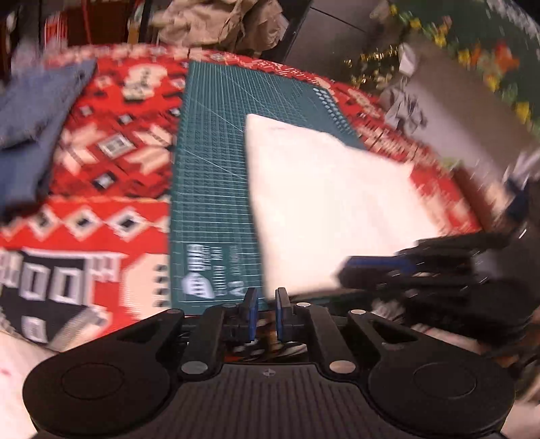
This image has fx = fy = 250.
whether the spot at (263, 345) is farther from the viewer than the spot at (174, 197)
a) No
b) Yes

a) No

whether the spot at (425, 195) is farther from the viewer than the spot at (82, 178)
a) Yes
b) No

a) Yes

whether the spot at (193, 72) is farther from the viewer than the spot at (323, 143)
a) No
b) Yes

b) Yes

